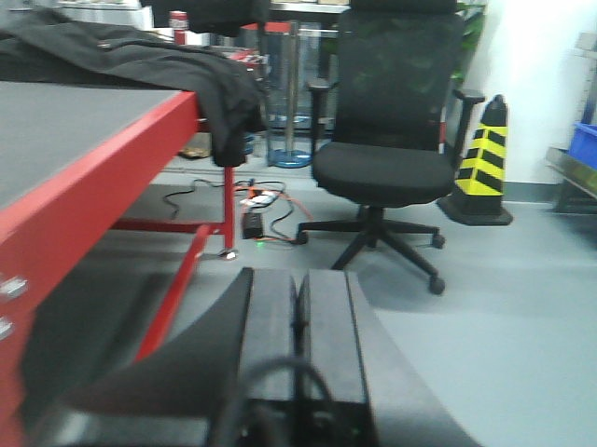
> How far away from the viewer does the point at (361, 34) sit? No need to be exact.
180 cm
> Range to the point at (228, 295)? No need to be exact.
11 cm
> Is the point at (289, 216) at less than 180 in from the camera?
yes
